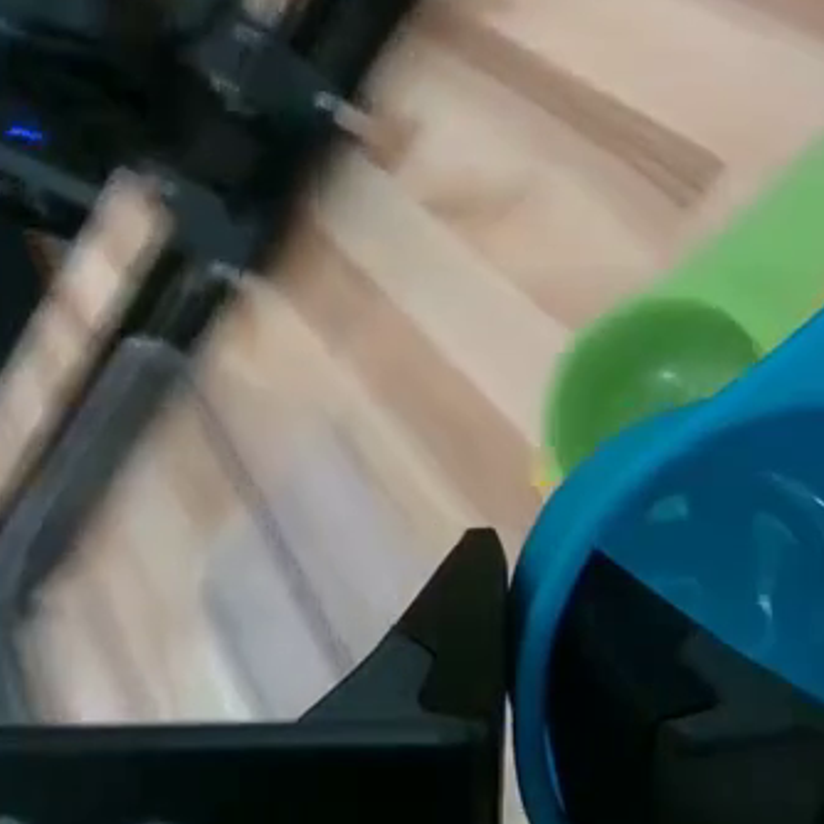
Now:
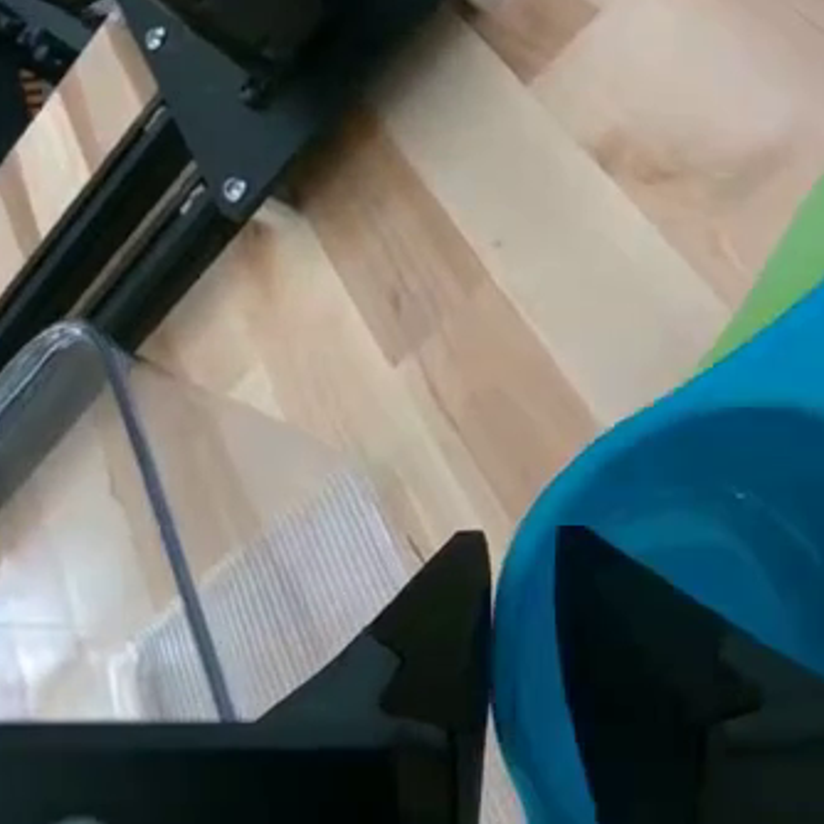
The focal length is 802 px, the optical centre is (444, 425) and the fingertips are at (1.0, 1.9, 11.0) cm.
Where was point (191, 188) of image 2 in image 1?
[188, 275]
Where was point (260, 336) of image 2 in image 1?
[250, 361]
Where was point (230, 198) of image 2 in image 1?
[219, 275]
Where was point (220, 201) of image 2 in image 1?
[213, 278]
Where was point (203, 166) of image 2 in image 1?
[197, 256]
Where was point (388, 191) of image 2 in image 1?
[321, 256]
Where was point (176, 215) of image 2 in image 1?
[180, 294]
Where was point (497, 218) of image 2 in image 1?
[385, 259]
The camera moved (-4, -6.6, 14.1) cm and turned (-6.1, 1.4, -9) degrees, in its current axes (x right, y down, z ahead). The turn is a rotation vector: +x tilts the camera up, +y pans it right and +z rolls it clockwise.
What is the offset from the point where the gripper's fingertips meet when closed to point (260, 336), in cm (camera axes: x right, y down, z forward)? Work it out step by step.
Same point in image 1: (250, 361)
Lens distortion: small
With the camera's turn undone = (250, 361) rotated by (6.1, -1.4, 9) degrees = (245, 242)
Shift in y = 242 - 336 = -94 px
Pixels from centre = 242 - 425 = -183 px
Depth = (focal length · move down - pixels from centre · move ahead) / shift = (802 · (-6.6) - (-183) · 14.1) / (-94) = (-5293.2 - (-2580.3)) / (-94) = -2712.9 / (-94) = 28.9 cm
Right of the camera = (x - centre x) · depth / focal length = (260 - 444) · 28.9 / 802 = -6.6 cm
Down from the camera = (y - centre y) · depth / focal length = (336 - 425) · 28.9 / 802 = -3.2 cm
Offset = (right, down, depth) - fingertips = (-6.6, -3.2, 28.9) - (1.0, 1.9, 11.0) = (-7.6, -5.1, 17.9) cm
Between the fingers? no
